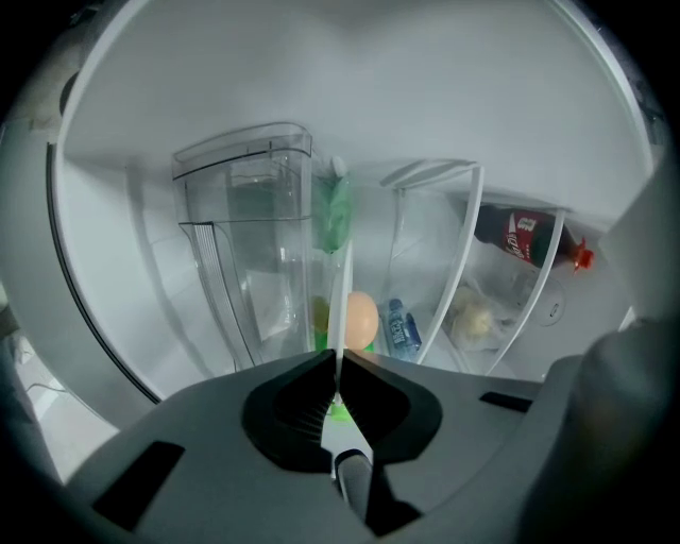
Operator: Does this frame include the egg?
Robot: Yes.
